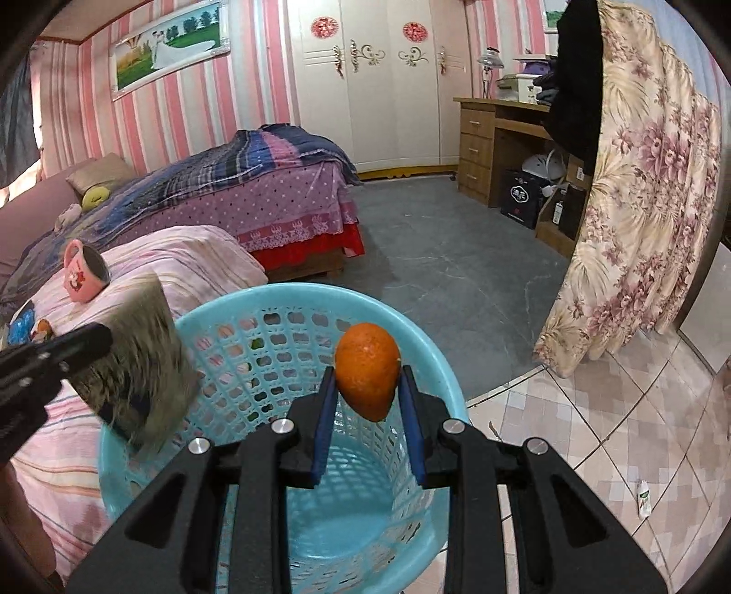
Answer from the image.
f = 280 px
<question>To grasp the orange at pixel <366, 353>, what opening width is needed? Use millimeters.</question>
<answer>Just about 27 millimeters.</answer>
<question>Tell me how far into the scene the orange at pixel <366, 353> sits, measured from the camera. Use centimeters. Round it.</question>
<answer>Somewhere near 11 centimeters.</answer>
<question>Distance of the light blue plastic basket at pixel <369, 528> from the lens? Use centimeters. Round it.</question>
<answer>Estimated at 25 centimeters.</answer>
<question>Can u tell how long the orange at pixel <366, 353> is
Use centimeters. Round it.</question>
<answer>Best guess, 4 centimeters.</answer>
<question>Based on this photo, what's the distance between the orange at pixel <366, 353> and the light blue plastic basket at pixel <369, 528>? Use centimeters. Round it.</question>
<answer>About 28 centimeters apart.</answer>
